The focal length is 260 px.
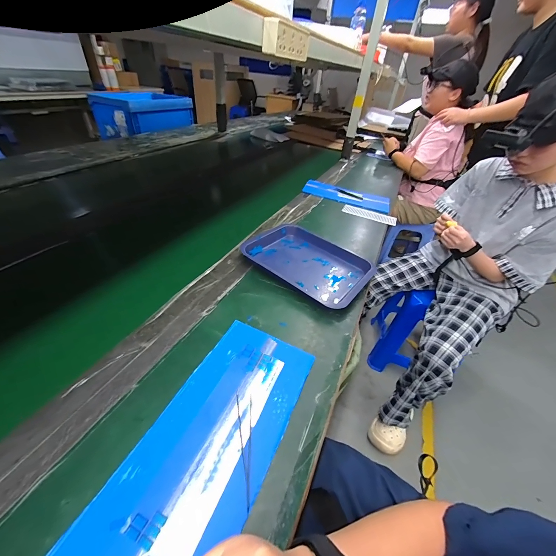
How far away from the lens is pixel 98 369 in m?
0.382

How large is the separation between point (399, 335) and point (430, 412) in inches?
13.22

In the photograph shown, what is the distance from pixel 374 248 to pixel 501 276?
0.497 m

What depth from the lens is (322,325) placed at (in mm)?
496

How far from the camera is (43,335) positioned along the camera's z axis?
3.104 feet

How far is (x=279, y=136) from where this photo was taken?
5.764 feet

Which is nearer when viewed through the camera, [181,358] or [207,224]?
[181,358]

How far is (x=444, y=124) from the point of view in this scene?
128.8cm

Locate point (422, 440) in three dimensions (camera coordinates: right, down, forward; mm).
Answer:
(588, 663, 1046)

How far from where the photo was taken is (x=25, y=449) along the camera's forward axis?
302 millimetres

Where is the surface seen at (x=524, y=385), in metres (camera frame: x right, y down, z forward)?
(1.288, 0.561, 1.338)

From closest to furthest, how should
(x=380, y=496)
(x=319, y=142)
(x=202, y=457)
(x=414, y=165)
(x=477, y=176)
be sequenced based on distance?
1. (x=202, y=457)
2. (x=380, y=496)
3. (x=477, y=176)
4. (x=414, y=165)
5. (x=319, y=142)

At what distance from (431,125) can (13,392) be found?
6.882 ft

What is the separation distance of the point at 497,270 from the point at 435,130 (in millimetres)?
854

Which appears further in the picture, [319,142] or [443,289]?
[319,142]

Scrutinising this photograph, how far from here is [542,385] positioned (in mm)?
1350

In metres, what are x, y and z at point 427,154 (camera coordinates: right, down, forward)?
(0.787, -0.653, 1.353)

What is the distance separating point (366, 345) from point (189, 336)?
1.164 meters

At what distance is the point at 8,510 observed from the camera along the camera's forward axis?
0.857 ft

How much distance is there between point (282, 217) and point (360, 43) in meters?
1.249

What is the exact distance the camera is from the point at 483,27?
1582 mm

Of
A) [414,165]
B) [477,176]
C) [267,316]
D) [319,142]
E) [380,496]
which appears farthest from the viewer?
[319,142]

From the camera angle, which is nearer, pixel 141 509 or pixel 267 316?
pixel 141 509
